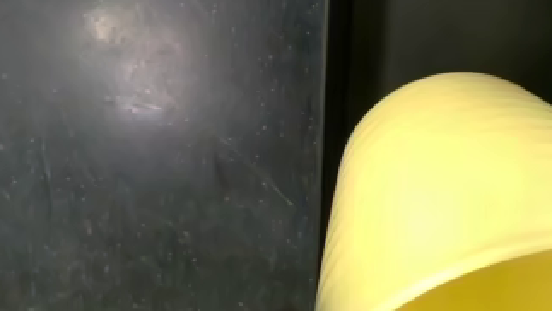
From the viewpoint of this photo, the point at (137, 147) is 20.7 centimeters away.
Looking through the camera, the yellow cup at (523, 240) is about 6.1 centimeters away.
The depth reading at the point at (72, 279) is 23.7 centimeters.
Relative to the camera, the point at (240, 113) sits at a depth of 19.7 centimeters.
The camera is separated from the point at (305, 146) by 19.9 centimeters.
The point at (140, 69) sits 19.4 centimeters from the camera.
